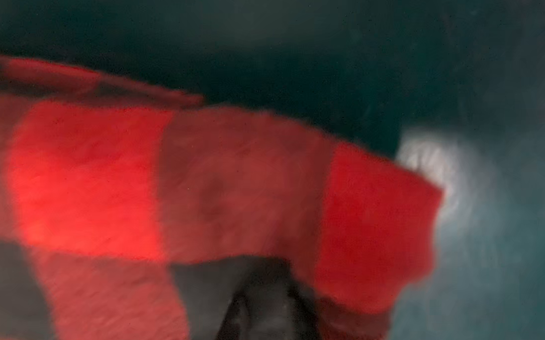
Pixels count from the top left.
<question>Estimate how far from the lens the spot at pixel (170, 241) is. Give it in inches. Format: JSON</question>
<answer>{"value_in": 3.6}</answer>
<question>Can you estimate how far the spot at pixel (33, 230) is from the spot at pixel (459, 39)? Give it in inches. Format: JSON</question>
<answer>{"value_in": 4.8}</answer>
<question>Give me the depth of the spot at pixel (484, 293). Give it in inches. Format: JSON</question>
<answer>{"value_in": 4.5}</answer>
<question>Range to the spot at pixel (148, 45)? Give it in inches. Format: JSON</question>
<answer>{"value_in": 4.0}</answer>
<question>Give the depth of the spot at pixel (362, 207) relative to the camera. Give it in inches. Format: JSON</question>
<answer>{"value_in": 3.2}</answer>
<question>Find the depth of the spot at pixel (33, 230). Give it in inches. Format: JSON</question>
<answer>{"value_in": 3.8}</answer>
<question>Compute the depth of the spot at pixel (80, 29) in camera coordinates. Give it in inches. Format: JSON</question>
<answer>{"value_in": 4.1}</answer>
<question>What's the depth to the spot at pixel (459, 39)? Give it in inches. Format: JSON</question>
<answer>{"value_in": 3.1}</answer>
